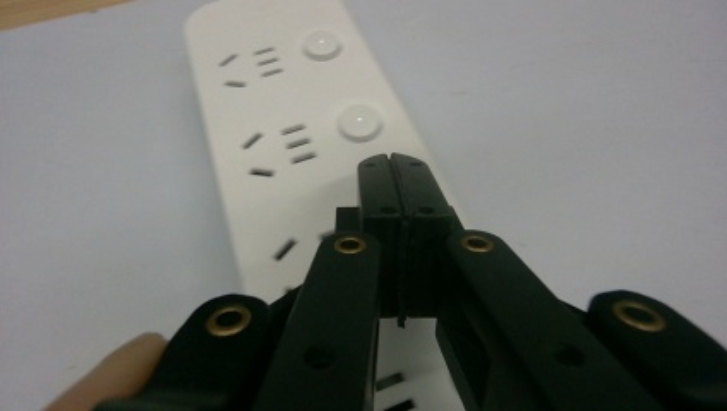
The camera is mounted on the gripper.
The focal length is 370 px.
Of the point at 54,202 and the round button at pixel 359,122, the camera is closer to the round button at pixel 359,122.
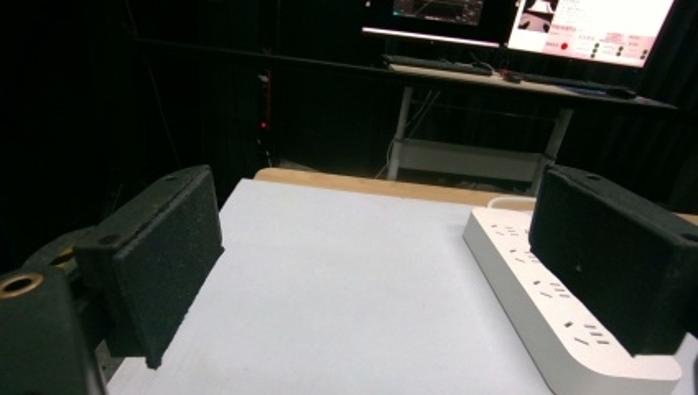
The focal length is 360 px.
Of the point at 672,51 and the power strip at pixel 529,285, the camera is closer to the power strip at pixel 529,285.
